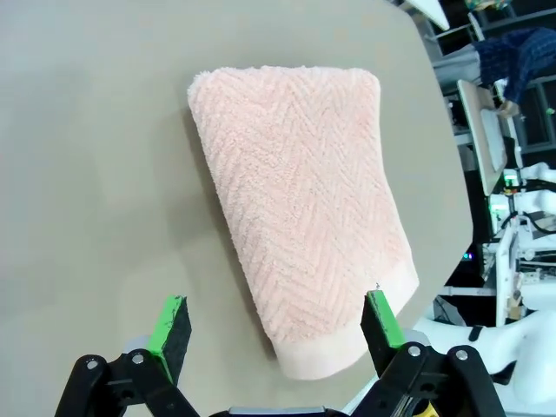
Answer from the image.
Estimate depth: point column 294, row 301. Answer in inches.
Point column 294, row 301 sits about 8.8 in away.
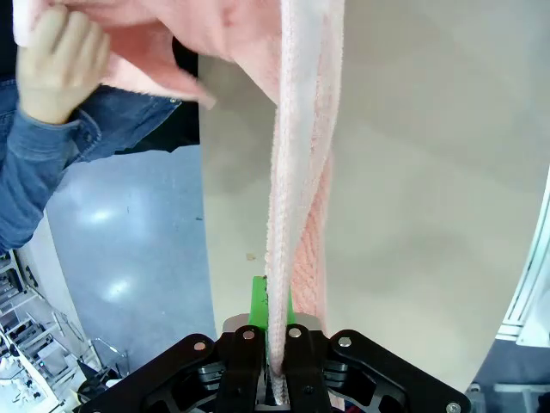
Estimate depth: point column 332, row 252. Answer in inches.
Point column 332, row 252 sits about 20.7 in away.
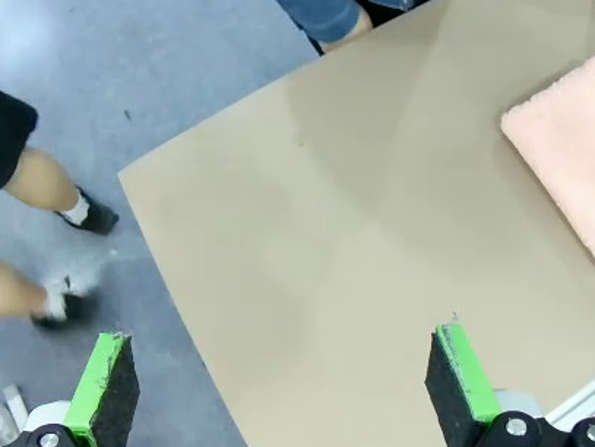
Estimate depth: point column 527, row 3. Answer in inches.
Point column 527, row 3 sits about 29.8 in away.
